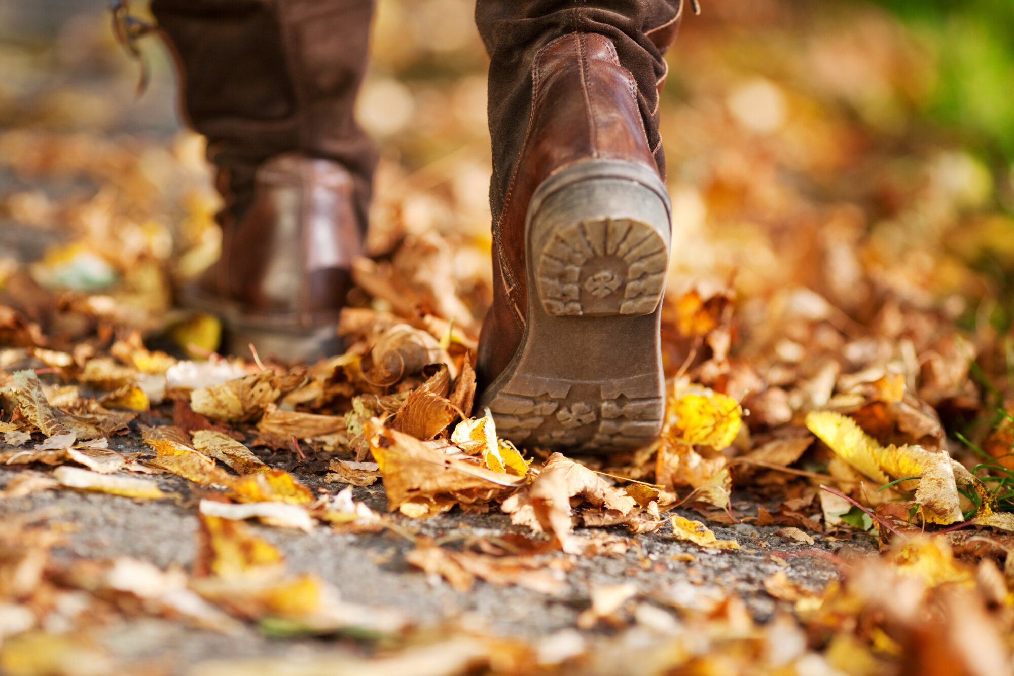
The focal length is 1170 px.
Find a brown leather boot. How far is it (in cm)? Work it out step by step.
Location: (580, 264)
Edge pixels: (571, 443), (586, 33)
Span in the image = √((586 − 571)² + (443 − 33)²) = 410 px
Real span ≈ 21.5 cm
Distance = focal length × real span ÷ span in the image = 1170 × 21.5 ÷ 410 = 61.4 cm
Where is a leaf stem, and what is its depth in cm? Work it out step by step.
Location: (862, 507)
Edge pixels: (820, 484), (903, 536)
Span in the image = √((903 − 820)² + (536 − 484)²) = 98 px
Real span ≈ 5.5 cm
Distance = focal length × real span ÷ span in the image = 1170 × 5.5 ÷ 98 = 65.7 cm
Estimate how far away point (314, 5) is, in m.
0.769
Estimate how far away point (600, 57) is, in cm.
62.1
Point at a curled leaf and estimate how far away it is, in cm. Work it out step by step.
Location: (893, 464)
Edge pixels: (806, 415), (958, 500)
Span in the image = √((958 − 806)² + (500 − 415)²) = 174 px
Real span ≈ 9.9 cm
Distance = focal length × real span ÷ span in the image = 1170 × 9.9 ÷ 174 = 66.6 cm
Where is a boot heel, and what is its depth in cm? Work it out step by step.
Location: (599, 240)
Edge pixels: (589, 315), (611, 161)
Span in the image = √((611 − 589)² + (315 − 161)²) = 156 px
Real span ≈ 7.6 cm
Distance = focal length × real span ÷ span in the image = 1170 × 7.6 ÷ 156 = 57.0 cm
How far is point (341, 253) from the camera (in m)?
0.849
